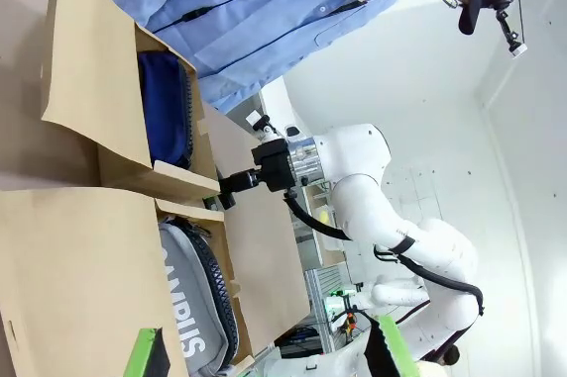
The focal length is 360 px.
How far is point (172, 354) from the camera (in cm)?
35.9
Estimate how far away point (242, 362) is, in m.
0.509
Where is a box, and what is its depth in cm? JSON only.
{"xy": [92, 97], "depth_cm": 28.9}
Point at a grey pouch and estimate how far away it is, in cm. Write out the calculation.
Location: (204, 315)
Edges: (183, 219), (217, 375)
Span in pixels = √((217 - 183)² + (375 - 219)²) = 160 px
True span ≈ 20.7 cm
Distance from the camera = focal length · true span / span in pixels = 360 · 20.7 / 160 = 46.6 cm
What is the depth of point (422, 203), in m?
3.067
